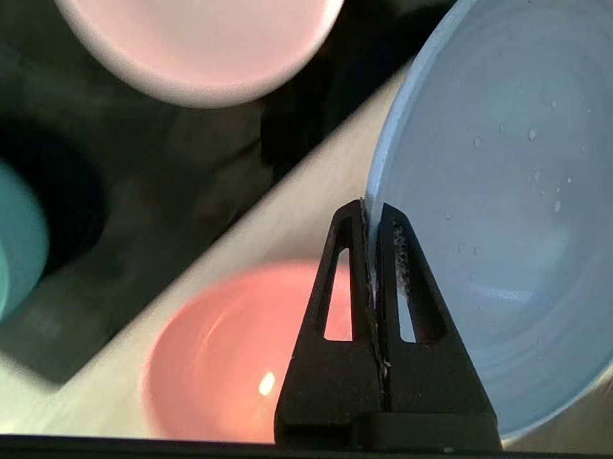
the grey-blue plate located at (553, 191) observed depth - 7.1 inches
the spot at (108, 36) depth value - 6.5 inches
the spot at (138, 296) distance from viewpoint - 10.8 inches
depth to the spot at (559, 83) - 6.2 inches
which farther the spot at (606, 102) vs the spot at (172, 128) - The spot at (172, 128)
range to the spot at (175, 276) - 10.7 inches
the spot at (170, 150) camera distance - 9.7 inches
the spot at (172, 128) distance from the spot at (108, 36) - 3.1 inches
